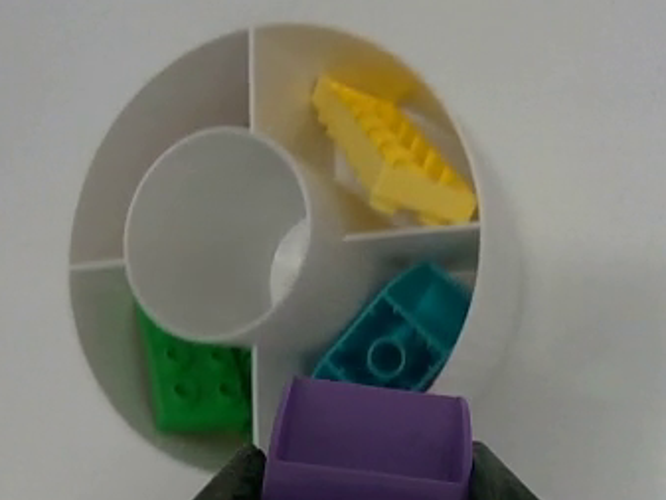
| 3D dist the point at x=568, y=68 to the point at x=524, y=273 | 8.5 cm |
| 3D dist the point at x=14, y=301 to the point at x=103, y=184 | 15.5 cm |
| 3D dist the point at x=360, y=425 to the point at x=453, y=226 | 10.6 cm |
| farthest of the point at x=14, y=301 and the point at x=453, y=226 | the point at x=14, y=301 |
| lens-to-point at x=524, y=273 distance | 30.6 cm |
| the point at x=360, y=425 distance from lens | 12.8 cm |
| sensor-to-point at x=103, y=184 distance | 28.4 cm |
